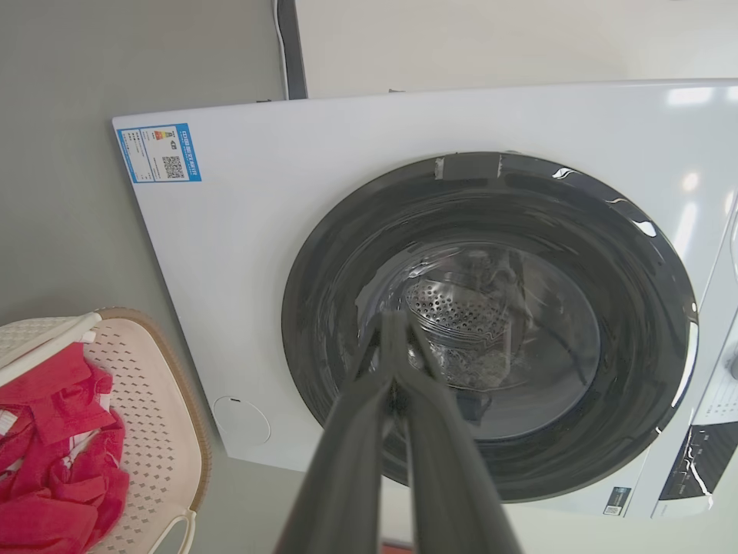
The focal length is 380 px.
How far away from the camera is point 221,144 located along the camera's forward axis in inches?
15.54

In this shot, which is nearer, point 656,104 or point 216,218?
point 656,104

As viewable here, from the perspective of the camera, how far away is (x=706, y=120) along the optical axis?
0.284 m

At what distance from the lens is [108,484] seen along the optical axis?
402 millimetres

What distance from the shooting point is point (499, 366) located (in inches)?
18.25

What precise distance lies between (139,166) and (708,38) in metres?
0.615

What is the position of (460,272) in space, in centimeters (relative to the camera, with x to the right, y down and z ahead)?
(10.7, -0.5, 43.3)

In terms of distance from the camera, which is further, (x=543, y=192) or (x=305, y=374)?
(x=305, y=374)

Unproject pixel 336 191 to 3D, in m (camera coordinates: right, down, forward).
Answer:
(-0.032, -0.086, 0.389)

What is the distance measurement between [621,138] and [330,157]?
261 mm

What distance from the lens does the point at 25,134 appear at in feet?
1.222

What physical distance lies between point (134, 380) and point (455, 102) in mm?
413

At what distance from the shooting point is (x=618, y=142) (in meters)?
0.309

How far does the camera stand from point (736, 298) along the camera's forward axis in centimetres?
33.4

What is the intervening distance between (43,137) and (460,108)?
0.404 m

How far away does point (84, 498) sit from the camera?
1.198ft

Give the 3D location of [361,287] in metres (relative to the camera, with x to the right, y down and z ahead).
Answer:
(-0.008, 0.012, 0.417)

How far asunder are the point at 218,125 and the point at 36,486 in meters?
0.372

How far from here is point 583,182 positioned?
30.5 cm

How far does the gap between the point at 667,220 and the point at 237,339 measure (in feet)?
1.646

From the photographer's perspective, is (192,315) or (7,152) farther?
(192,315)
